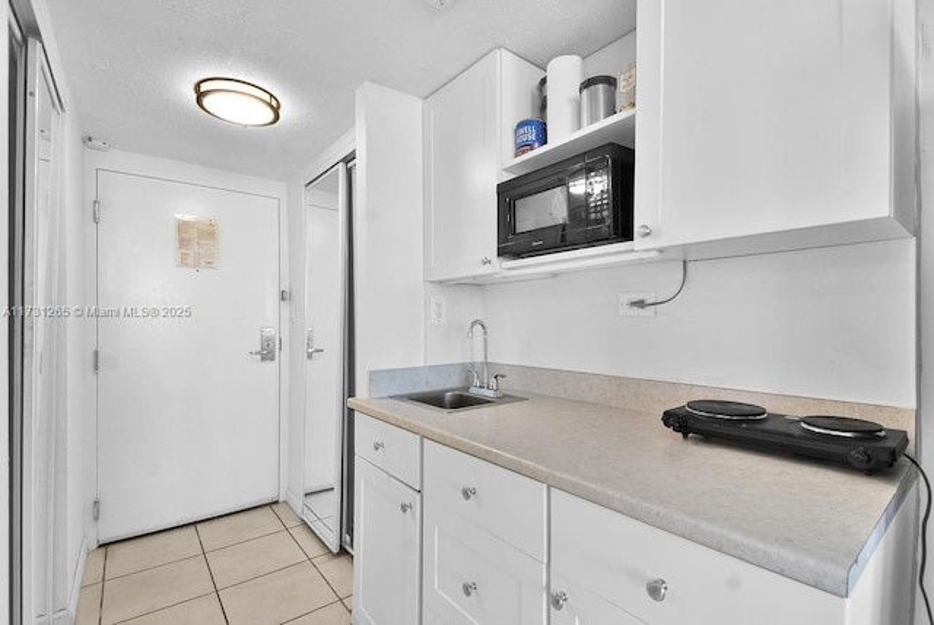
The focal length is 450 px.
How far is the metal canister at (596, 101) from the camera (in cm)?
146.5
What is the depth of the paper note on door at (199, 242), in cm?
283.3
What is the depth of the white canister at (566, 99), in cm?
157.5
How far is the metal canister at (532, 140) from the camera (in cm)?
164.3
